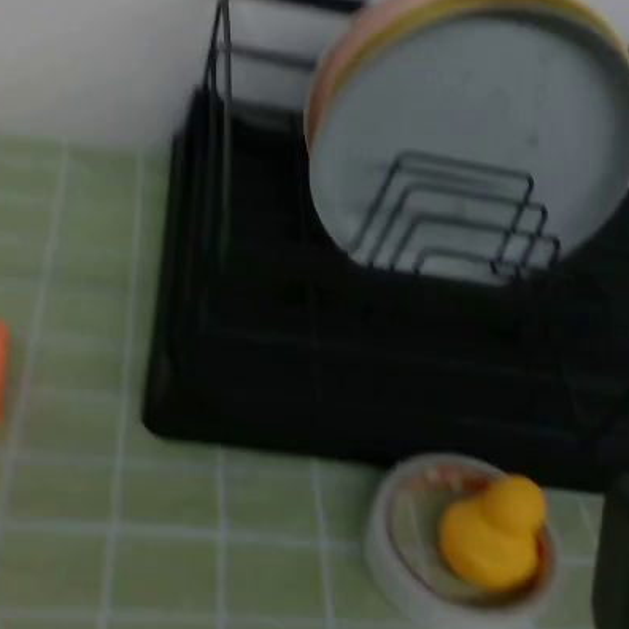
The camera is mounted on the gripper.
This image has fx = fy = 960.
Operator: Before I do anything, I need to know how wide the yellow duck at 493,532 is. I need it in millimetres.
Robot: 50 mm.
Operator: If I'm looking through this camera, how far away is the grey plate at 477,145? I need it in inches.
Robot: 22.1 in.
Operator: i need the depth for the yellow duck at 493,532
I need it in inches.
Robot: 18.6 in.
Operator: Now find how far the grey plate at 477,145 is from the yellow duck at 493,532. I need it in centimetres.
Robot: 22.4 cm.
